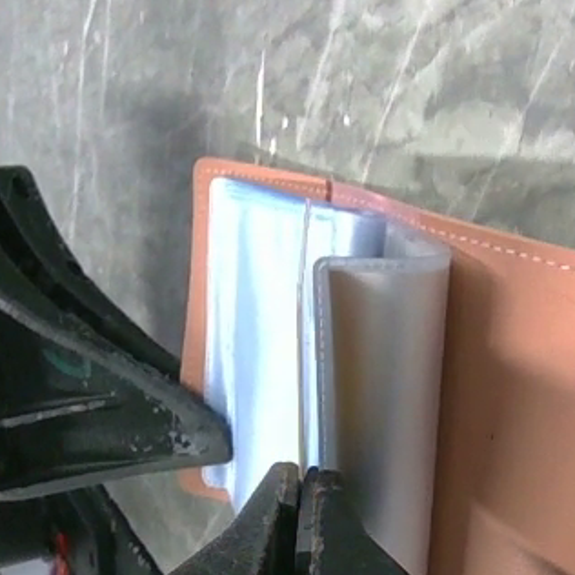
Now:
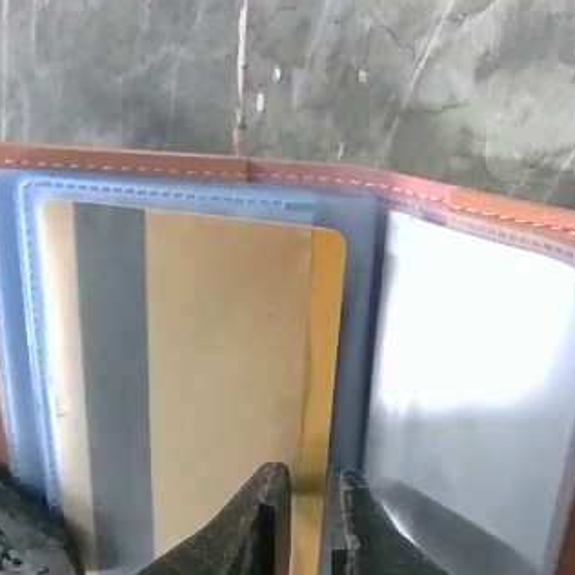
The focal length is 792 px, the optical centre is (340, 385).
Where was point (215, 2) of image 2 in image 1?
[240, 68]
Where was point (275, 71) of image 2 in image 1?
[284, 121]
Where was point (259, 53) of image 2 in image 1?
[272, 107]
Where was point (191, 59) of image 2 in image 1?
[222, 114]
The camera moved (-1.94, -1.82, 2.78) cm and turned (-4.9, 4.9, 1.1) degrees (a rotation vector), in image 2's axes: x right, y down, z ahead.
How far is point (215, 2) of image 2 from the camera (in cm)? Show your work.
Same point in image 1: (240, 68)
Lens distortion: small
Without the rotation = (240, 68) rotated by (4.9, -4.9, -1.1) degrees = (158, -16)
Shift in x = 158 - 215 = -57 px
Pixels from centre = 158 - 340 = -182 px
Depth = (focal length · move right - pixels from centre · move ahead) / shift = (792 · (-1.94) - (-182) · 2.78) / (-57) = (-1536.48 - (-505.96)) / (-57) = -1030.52 / (-57) = 18.1 cm
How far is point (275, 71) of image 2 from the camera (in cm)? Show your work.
Same point in image 1: (284, 121)
Lens distortion: small
Without the rotation = (284, 121) rotated by (4.9, -4.9, -1.1) degrees = (206, 42)
Shift in x = 206 - 275 = -69 px
Pixels from centre = 206 - 340 = -134 px
Depth = (focal length · move right - pixels from centre · move ahead) / shift = (792 · (-1.94) - (-134) · 2.78) / (-69) = (-1536.48 - (-372.52)) / (-69) = -1163.96 / (-69) = 16.9 cm
